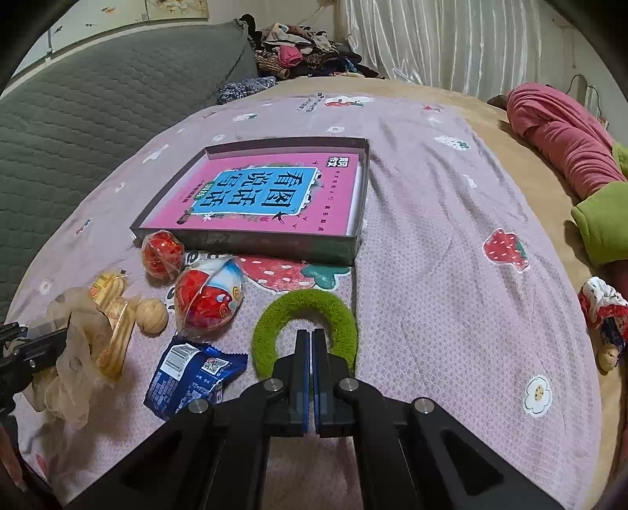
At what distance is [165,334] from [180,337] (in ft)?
0.130

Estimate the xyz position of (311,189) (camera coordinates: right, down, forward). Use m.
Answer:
(0.000, -0.111, 0.300)

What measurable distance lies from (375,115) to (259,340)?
1.774 feet

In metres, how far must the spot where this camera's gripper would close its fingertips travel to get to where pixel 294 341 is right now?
0.045

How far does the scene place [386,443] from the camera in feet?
0.167

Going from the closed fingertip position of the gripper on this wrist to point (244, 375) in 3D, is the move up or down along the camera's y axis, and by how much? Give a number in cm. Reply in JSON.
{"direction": "down", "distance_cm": 3.5}

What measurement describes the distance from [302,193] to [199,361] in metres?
0.231

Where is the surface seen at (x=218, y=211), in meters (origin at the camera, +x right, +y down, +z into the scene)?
(-0.123, -0.083, 0.295)

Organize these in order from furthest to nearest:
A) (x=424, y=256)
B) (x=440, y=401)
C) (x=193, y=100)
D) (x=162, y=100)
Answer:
(x=193, y=100)
(x=162, y=100)
(x=424, y=256)
(x=440, y=401)

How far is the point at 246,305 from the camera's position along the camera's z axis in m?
0.198

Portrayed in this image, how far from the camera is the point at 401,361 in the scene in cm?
15.0

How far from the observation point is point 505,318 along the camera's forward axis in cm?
15.5

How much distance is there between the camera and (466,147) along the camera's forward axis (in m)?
0.361

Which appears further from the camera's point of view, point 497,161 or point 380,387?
point 497,161

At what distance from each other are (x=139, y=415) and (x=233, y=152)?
426 mm

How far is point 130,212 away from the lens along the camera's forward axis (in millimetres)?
337

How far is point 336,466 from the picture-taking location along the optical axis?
113 mm

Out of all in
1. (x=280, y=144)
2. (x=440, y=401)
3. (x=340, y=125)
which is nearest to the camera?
(x=440, y=401)

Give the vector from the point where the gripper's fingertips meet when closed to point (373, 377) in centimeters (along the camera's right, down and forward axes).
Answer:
(3.9, 3.1, 1.4)

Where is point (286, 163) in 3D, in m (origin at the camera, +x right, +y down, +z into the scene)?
(-0.041, -0.176, 0.353)

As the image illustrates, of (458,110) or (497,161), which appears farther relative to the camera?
(458,110)

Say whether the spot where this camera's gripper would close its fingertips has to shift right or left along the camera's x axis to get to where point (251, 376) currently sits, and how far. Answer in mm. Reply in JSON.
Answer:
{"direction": "left", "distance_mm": 44}

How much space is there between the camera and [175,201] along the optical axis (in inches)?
12.97

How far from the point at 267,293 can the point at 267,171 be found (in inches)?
8.77

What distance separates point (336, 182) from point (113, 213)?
1.406 ft

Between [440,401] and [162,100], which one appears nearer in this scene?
[440,401]

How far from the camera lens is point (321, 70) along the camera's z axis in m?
1.271
